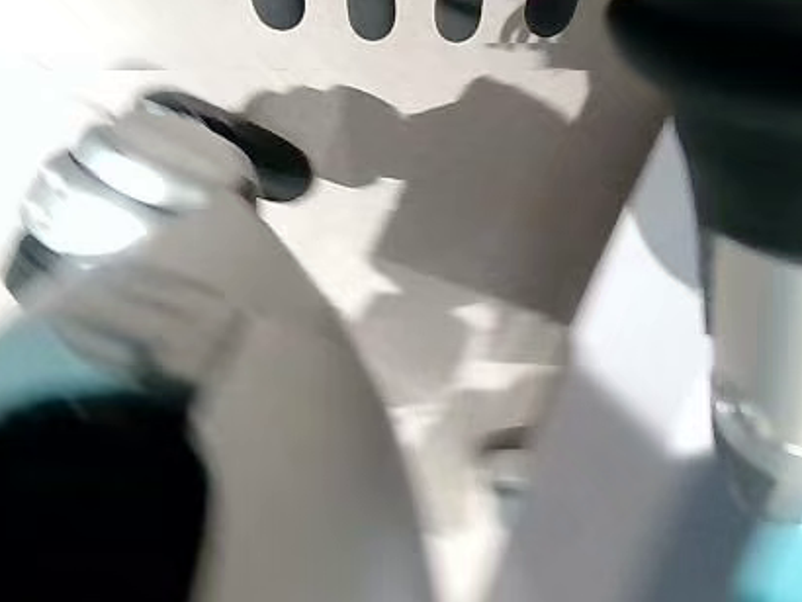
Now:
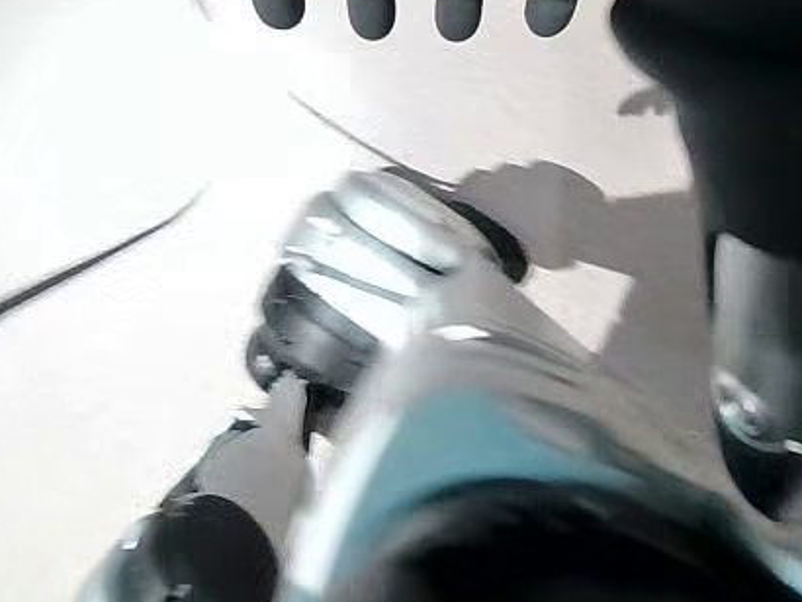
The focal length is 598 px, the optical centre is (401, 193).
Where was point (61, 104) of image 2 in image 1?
out of view
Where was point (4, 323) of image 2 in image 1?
out of view
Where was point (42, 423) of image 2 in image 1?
out of view
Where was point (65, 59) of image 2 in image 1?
out of view
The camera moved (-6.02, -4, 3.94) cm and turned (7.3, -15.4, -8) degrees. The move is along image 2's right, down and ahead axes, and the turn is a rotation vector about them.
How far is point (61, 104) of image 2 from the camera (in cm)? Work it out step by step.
Same point in image 1: out of view, so can't triangulate
Depth by eye: about 66.1 cm
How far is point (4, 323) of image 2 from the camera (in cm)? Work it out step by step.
Same point in image 1: out of view, so can't triangulate
Depth by eye: about 69.1 cm
